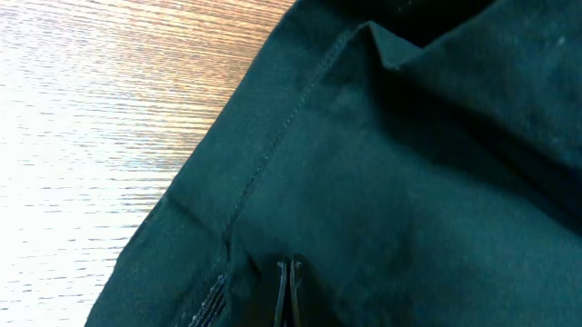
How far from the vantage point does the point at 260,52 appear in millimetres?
124

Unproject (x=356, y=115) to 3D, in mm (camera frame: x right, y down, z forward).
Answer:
(27, -21, 126)

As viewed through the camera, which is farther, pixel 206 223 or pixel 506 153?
pixel 506 153

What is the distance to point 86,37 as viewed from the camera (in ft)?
0.354

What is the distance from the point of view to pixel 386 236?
11.3 cm

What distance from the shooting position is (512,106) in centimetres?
12.7

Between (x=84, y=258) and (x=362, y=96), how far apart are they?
117 millimetres

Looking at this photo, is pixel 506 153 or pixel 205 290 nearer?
pixel 205 290

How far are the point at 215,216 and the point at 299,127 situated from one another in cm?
4.7

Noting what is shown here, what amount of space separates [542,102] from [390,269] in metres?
0.096

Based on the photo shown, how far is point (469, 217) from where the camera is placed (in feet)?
0.384

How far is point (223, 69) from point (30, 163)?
0.238ft

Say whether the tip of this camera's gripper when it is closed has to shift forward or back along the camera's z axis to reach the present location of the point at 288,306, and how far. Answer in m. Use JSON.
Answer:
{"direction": "back", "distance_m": 0.022}

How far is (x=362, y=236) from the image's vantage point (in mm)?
112

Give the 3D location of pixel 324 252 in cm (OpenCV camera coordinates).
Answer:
(1.2, 3.2, 10.8)

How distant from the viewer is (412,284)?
10.8 centimetres

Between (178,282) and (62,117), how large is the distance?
2.66 inches

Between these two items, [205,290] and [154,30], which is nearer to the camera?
[205,290]

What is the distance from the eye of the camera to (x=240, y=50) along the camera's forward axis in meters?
0.126

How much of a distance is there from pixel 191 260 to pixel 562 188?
0.150 metres

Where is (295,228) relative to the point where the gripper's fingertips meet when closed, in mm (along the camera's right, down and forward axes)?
(2, -10, 13)

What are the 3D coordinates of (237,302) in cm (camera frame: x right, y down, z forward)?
(-1.8, 4.5, 9.6)

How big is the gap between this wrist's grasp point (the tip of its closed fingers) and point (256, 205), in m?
0.025

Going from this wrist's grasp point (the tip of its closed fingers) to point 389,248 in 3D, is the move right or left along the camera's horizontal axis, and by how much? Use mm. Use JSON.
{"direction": "right", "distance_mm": 38}

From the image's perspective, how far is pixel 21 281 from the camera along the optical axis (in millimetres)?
84
